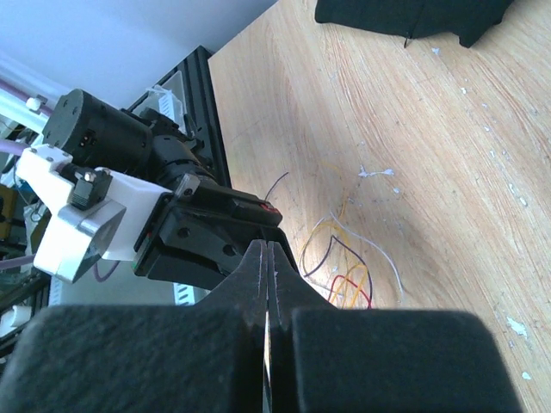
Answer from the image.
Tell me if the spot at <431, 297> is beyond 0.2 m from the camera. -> yep
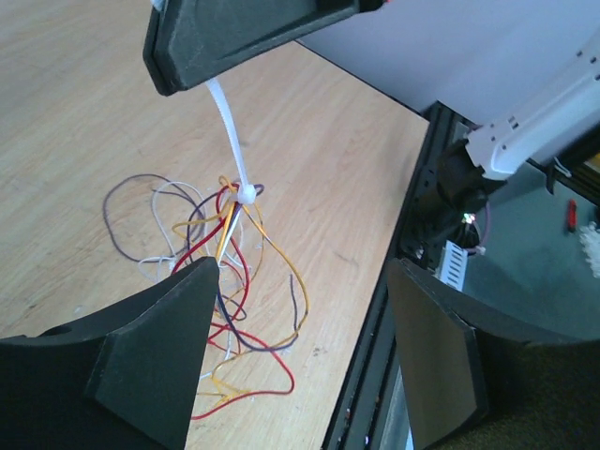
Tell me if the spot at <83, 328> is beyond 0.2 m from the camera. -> nope
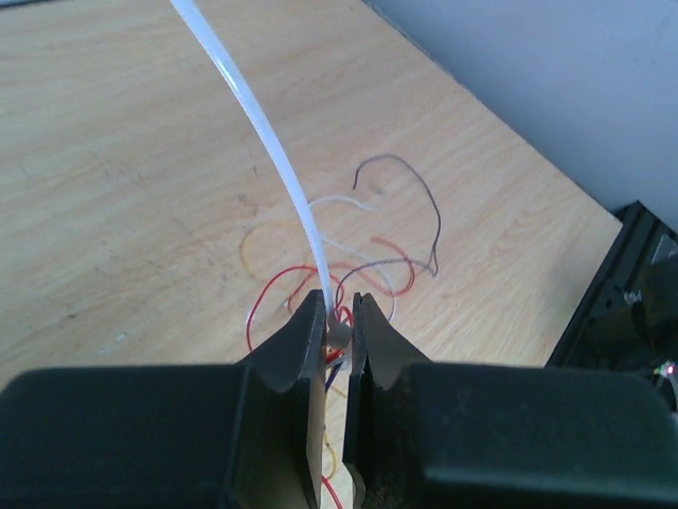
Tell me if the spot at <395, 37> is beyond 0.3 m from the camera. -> yep
